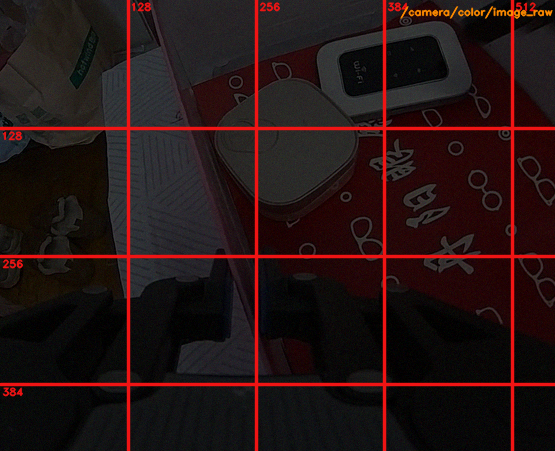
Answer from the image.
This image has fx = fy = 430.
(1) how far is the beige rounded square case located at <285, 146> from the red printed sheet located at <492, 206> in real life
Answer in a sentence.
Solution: The Euclidean distance from the red printed sheet located at <492, 206> to the beige rounded square case located at <285, 146> measures 12.5 cm.
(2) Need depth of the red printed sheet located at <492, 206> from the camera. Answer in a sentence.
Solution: The red printed sheet located at <492, 206> is at a depth of 22.2 cm.
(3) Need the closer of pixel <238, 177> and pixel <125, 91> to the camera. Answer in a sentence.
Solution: In the depth comparison of pixel <238, 177> and pixel <125, 91>, the closer one is pixel <238, 177>.
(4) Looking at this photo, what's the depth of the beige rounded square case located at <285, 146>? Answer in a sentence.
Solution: From where the picture was taken, the beige rounded square case located at <285, 146> is about 23.8 cm away.
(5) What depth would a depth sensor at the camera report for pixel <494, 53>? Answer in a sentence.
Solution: In this image, the depth of pixel <494, 53> is roughly 24.6 cm.
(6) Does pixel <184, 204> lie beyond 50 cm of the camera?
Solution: Nope
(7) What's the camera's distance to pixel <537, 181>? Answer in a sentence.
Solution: The distance from the camera to pixel <537, 181> is 21.7 cm.
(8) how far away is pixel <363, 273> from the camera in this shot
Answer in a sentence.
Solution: The camera is separated from pixel <363, 273> by 22.9 cm.
